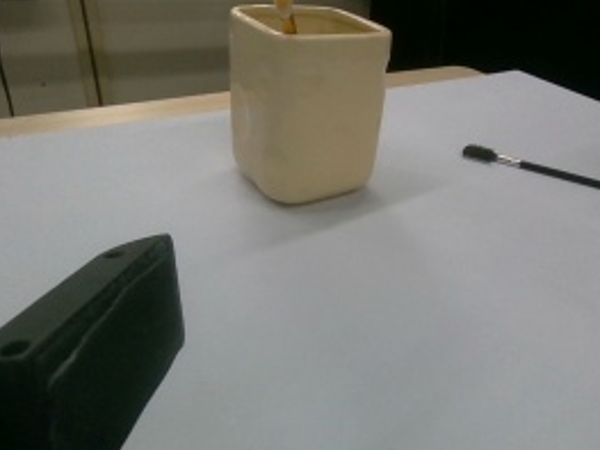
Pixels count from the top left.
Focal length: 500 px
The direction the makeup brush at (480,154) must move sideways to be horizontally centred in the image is left.
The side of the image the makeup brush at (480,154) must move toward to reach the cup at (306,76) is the left.
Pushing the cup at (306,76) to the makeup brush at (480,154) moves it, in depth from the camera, farther
